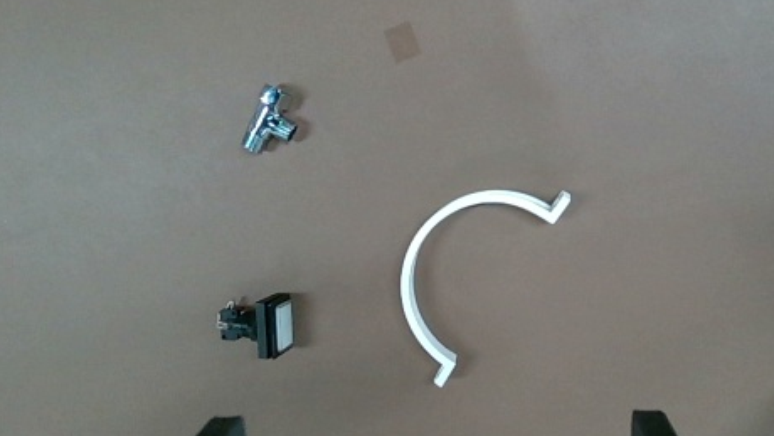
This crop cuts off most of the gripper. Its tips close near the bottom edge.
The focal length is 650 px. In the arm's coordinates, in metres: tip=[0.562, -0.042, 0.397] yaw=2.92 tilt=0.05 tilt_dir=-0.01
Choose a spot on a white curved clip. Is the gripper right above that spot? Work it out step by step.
White curved clip: at (551, 214)
Spot straight below the gripper: (492, 207)
Gap right in the picture ≈ 0.049 m
Gap up in the picture ≈ -0.005 m
Picture right, in the arm's axes = (cos(yaw), sin(yaw)) = (cos(2.92), sin(2.92)) = (-0.976, 0.220)
Picture up, in the arm's axes = (-sin(yaw), cos(yaw)) = (-0.220, -0.976)
Move = gap right * picture right + gap up * picture up = 0.049 * (-0.976, 0.220) + (-0.005) * (-0.220, -0.976) = (-0.047, 0.016) m
Goal = tip + move = (0.562, -0.042) + (-0.047, 0.016) = (0.515, -0.026) m
Distance to move = sqrt((-0.047)^2 + 0.016^2) = 0.050 m
Lined up (within 0.02 m)? 0.050 >= 0.02, so no
